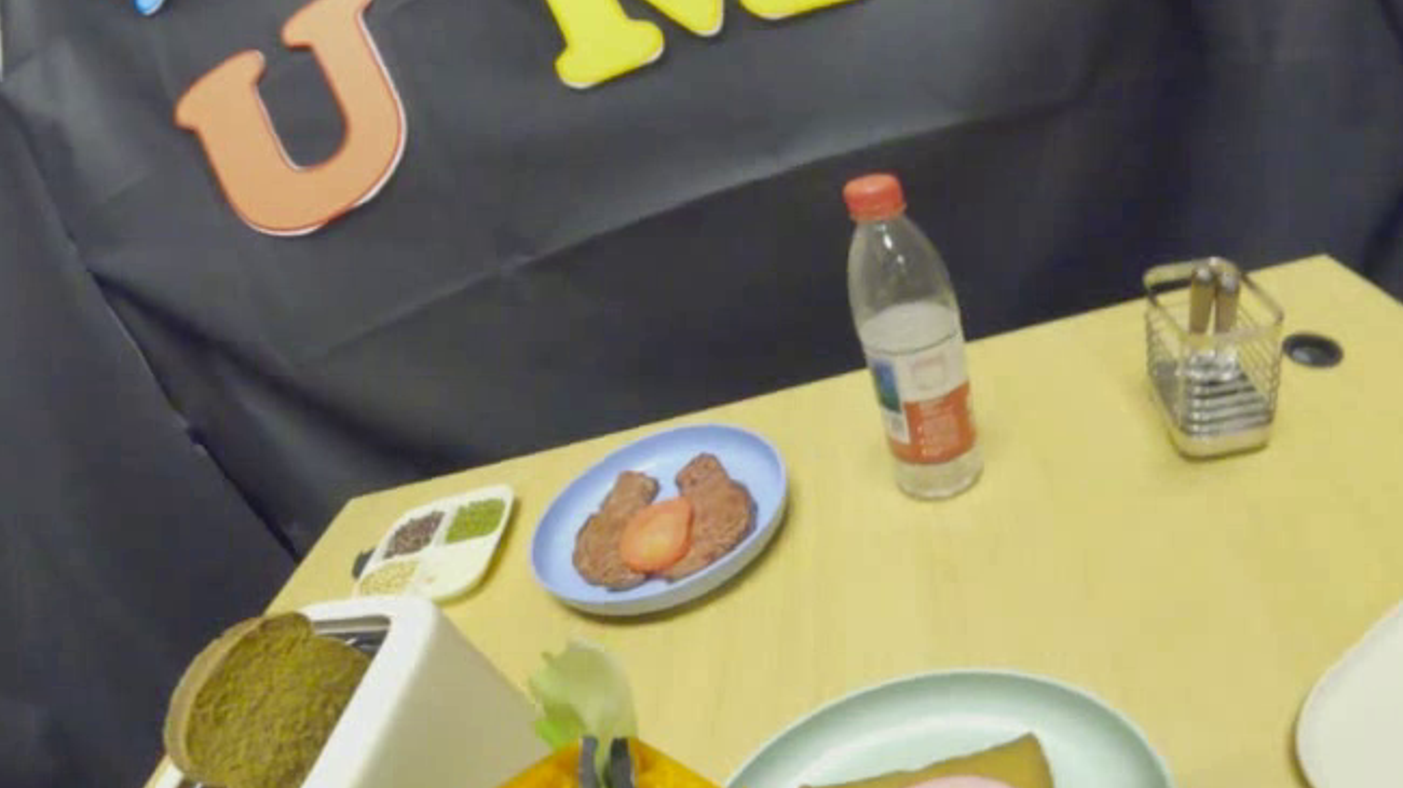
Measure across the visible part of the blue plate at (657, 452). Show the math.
Actual size ≈ 21.4 cm
Edge pixels: (540, 582), (783, 461)
Size in pixels = √((783 − 540)² + (582 − 461)²) = 271 px
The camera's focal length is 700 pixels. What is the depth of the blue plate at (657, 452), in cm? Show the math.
Depth = focal length × actual size / size in pixels = 700 × 21.4 / 271 = 55.3 cm
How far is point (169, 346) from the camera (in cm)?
84.3
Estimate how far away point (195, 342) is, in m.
0.85
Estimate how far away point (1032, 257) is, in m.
0.63
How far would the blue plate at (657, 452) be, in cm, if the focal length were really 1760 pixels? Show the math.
Depth = focal length × actual size / size in pixels = 1760 × 21.4 / 271 = 139.0 cm
